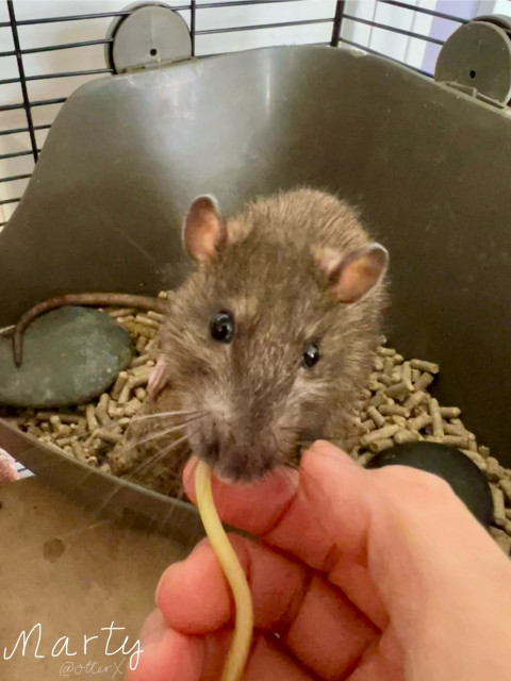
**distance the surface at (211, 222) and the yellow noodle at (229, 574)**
8.7 centimeters

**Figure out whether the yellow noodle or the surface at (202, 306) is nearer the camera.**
The yellow noodle

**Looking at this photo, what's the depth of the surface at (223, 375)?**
21.9 centimeters

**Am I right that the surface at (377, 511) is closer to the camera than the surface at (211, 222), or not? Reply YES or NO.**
YES

